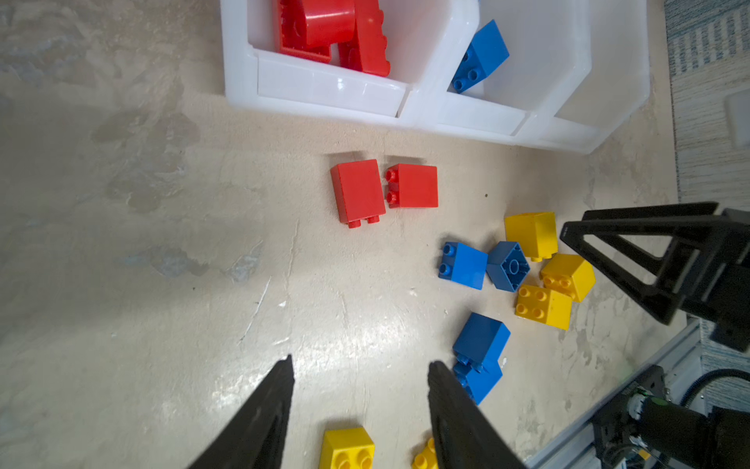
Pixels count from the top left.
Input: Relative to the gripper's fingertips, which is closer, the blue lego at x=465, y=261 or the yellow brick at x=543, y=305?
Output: blue lego
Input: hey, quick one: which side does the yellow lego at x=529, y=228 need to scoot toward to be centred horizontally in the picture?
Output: left
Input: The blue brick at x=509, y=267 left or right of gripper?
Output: right
